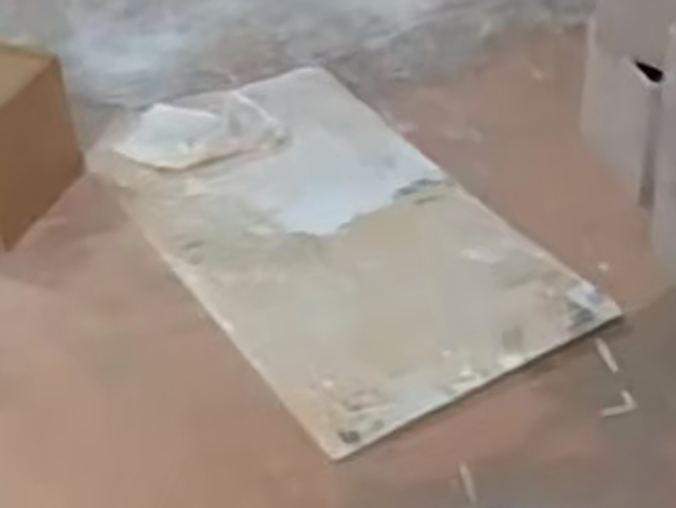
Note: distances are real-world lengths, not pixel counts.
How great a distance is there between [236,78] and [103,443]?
17.74 inches

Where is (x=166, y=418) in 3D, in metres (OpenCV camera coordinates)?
(-0.105, 0.101, 0.805)

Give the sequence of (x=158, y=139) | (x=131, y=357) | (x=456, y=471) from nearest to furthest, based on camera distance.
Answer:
(x=456, y=471) → (x=131, y=357) → (x=158, y=139)

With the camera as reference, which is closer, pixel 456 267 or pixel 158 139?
pixel 456 267

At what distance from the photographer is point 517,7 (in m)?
1.21

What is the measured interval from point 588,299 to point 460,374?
4.53 inches

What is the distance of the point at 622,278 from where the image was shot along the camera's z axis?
902 millimetres

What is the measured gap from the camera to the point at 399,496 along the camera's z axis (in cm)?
75.8

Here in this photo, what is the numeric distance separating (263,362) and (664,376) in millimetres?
260

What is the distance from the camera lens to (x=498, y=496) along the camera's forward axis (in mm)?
755

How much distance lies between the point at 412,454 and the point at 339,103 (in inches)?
15.73

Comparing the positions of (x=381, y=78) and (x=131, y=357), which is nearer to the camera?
(x=131, y=357)

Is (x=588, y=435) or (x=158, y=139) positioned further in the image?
(x=158, y=139)

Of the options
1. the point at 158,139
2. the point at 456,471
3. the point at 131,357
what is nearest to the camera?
the point at 456,471

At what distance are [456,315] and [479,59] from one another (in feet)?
1.10

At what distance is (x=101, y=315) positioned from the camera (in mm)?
883

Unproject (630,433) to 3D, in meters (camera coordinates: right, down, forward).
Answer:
(0.181, 0.111, 0.791)

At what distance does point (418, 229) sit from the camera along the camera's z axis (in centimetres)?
94.7

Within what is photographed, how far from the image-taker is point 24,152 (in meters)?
0.95

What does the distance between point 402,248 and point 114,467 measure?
0.882 ft

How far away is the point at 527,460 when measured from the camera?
77.3 cm

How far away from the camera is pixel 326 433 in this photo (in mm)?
791

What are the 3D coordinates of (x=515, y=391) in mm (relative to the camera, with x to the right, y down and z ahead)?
(112, 87, 816)
